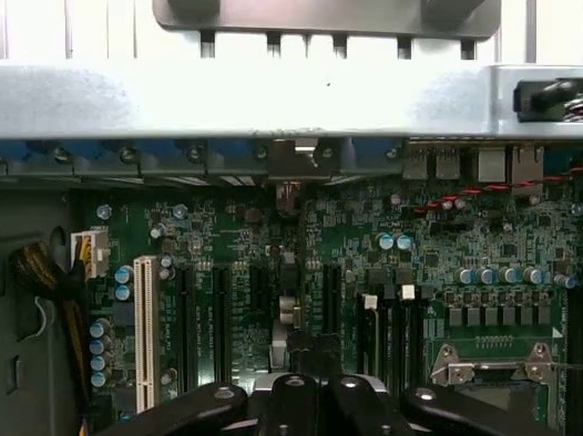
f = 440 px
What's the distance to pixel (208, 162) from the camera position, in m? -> 0.134 m
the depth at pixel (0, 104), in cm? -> 9.0 cm
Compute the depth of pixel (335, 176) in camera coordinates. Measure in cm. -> 15.2 cm
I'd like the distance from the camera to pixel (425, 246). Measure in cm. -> 24.9 cm
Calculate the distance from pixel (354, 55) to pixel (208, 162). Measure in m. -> 0.165 m
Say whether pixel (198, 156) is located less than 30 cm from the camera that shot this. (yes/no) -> yes
